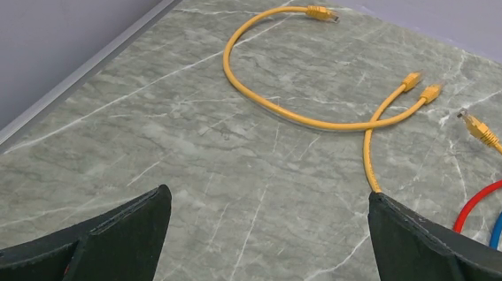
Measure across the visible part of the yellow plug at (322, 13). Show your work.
Real span ≈ 3.9 cm
Edge pixels: (306, 11), (337, 15)
Span in pixels = √((337 − 306)² + (15 − 11)²) = 31 px
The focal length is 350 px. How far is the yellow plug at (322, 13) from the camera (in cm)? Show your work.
Depth = focal length × real span ÷ span in pixels = 350 × 3.9 ÷ 31 = 44.0 cm
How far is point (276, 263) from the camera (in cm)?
23.6
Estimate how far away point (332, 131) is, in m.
0.320
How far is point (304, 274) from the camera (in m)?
0.235
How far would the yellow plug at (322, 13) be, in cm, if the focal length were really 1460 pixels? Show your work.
Depth = focal length × real span ÷ span in pixels = 1460 × 3.9 ÷ 31 = 183.7 cm
